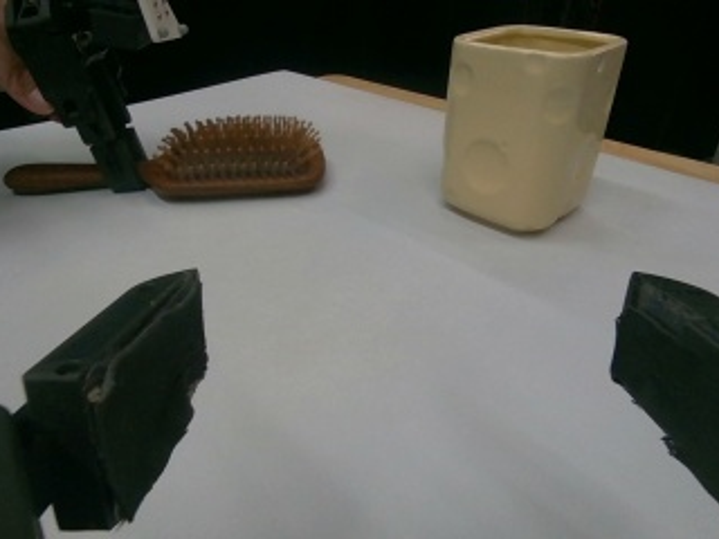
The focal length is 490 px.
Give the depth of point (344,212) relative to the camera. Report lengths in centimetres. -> Approximately 33.9 cm
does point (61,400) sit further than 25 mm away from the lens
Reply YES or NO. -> YES
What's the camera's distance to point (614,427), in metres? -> Approximately 0.191 m
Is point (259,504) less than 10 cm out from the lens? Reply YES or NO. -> NO
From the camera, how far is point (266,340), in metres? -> Approximately 0.235 m
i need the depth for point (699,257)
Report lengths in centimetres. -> Approximately 28.8 cm
